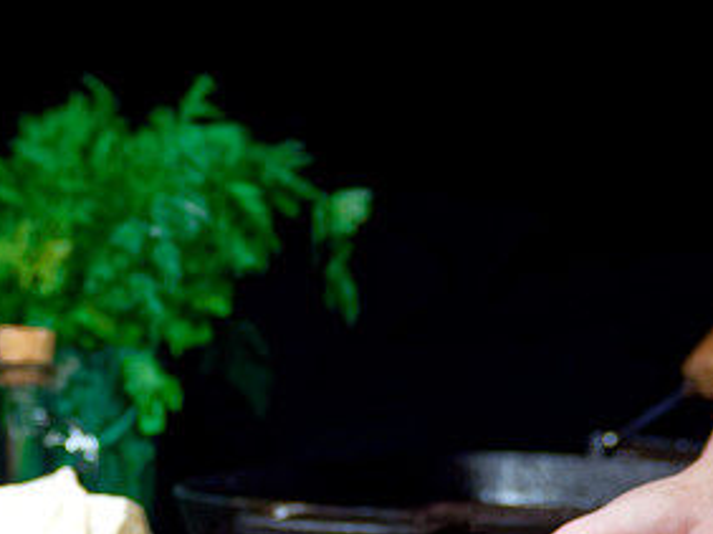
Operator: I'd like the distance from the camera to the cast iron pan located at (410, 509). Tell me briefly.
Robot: Depth: 4.6ft.
